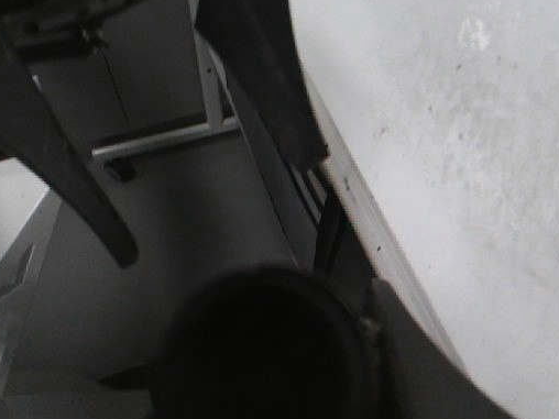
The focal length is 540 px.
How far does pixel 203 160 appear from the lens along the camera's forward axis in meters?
1.378

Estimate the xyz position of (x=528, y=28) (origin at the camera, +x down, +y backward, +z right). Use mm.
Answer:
(-90, -259, 124)

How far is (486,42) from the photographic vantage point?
0.274 metres

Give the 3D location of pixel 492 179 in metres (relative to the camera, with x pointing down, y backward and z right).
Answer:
(-0.015, -0.265, 0.107)

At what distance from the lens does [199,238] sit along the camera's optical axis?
131.6 cm

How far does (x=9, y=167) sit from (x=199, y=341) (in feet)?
1.391

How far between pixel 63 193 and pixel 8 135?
17mm

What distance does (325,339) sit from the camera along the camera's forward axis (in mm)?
83

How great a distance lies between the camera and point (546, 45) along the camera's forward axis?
0.828 feet

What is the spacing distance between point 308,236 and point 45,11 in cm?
48.1

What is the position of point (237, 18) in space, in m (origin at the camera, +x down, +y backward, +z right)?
(-0.055, -0.153, -0.012)

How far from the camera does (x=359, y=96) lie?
331 mm

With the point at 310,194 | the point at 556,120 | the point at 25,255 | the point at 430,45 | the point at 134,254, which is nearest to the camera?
the point at 134,254

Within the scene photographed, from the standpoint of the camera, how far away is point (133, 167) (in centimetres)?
141.6

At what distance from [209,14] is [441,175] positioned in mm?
166

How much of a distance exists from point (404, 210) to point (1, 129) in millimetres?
219

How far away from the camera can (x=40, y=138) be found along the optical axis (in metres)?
0.129

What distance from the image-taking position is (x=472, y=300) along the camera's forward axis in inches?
10.47

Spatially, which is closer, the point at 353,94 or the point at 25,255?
the point at 353,94

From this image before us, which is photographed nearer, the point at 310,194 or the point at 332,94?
the point at 332,94

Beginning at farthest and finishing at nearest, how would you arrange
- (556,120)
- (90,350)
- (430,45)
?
(90,350)
(430,45)
(556,120)

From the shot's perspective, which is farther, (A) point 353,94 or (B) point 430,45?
(A) point 353,94
